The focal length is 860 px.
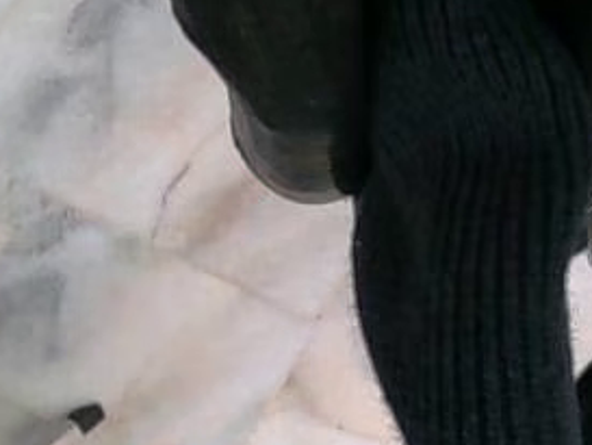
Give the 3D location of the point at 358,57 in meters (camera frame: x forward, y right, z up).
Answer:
(0.069, 0.005, 0.013)

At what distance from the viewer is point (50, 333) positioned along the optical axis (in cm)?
96.7

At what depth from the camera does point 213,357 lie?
97.6 cm

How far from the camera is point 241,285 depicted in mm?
944

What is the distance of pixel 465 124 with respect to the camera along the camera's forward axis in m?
0.062

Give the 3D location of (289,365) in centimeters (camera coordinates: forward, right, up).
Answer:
(98.1, -0.6, -16.2)

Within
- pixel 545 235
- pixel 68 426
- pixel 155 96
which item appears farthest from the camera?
pixel 68 426

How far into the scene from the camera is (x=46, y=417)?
39.85 inches

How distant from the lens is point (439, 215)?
61mm

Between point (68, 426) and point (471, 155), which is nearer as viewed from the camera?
point (471, 155)

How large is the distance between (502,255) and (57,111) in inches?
33.46

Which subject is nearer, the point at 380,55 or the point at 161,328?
the point at 380,55

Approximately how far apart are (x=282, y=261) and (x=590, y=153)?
0.872 metres

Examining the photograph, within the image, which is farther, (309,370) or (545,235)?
(309,370)

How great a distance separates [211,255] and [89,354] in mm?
183

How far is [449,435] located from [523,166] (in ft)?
0.067

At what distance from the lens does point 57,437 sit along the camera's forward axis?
0.984 meters

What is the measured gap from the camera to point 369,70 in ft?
0.227

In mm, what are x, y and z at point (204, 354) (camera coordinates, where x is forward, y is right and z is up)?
(975, -99, -148)

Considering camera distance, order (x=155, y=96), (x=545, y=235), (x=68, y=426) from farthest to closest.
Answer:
1. (x=68, y=426)
2. (x=155, y=96)
3. (x=545, y=235)

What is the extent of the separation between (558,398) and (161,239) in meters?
0.871

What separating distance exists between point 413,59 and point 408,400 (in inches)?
1.02

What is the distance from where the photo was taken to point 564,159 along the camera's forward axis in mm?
61
